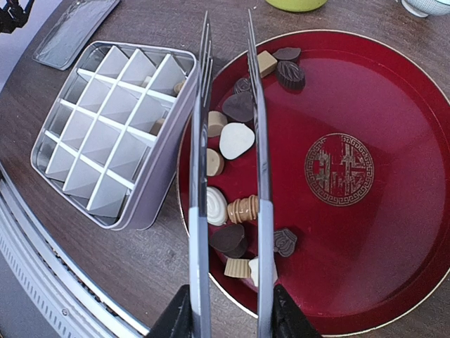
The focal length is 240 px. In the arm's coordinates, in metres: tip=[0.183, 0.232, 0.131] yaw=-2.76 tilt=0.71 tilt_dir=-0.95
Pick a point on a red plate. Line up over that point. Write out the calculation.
Red plate: at (358, 141)
Going straight down, the gripper lands at: (232, 295)
Offset right in the image ≈ 0.105 m
Offset up in the image ≈ 0.106 m
Image right, in the arm's axes = (cos(yaw), sin(yaw)) = (cos(-2.76), sin(-2.76)) = (-0.928, -0.372)
Image up, in the arm's axes = (-sin(yaw), cos(yaw)) = (0.372, -0.928)
Move = offset right × image right + offset up × image up = 0.105 × (-0.928, -0.372) + 0.106 × (0.372, -0.928) = (-0.058, -0.137) m
Target = tip + move = (0.183, 0.232) + (-0.058, -0.137) = (0.125, 0.095) m
Distance to move = √((-0.058)² + (-0.137)²) = 0.149 m
Lined up before the move (within 0.02 m)? 0.149 ≥ 0.02, so no
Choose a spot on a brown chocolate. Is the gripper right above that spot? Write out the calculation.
Brown chocolate: at (285, 54)
Going straight down, the gripper lands at: (232, 295)
Offset right in the image ≈ 0.042 m
Offset up in the image ≈ 0.204 m
Image right, in the arm's axes = (cos(yaw), sin(yaw)) = (cos(-2.76), sin(-2.76)) = (-0.928, -0.372)
Image up, in the arm's axes = (-sin(yaw), cos(yaw)) = (0.372, -0.928)
Move = offset right × image right + offset up × image up = 0.042 × (-0.928, -0.372) + 0.204 × (0.372, -0.928) = (0.037, -0.205) m
Target = tip + move = (0.183, 0.232) + (0.037, -0.205) = (0.220, 0.027) m
Distance to move = √(0.037² + (-0.205)²) = 0.208 m
Lined up (within 0.02 m)? 0.208 ≥ 0.02, so no
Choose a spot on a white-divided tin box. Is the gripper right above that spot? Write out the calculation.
White-divided tin box: at (95, 151)
Going straight down, the gripper lands at: (232, 295)
Offset right in the image ≈ -0.169 m
Offset up in the image ≈ 0.110 m
Image right, in the arm's axes = (cos(yaw), sin(yaw)) = (cos(-2.76), sin(-2.76)) = (-0.928, -0.372)
Image up, in the arm's axes = (-sin(yaw), cos(yaw)) = (0.372, -0.928)
Move = offset right × image right + offset up × image up = -0.169 × (-0.928, -0.372) + 0.110 × (0.372, -0.928) = (0.198, -0.039) m
Target = tip + move = (0.183, 0.232) + (0.198, -0.039) = (0.381, 0.193) m
Distance to move = √(0.198² + (-0.039)²) = 0.202 m
Lined up (within 0.02 m)? 0.202 ≥ 0.02, so no
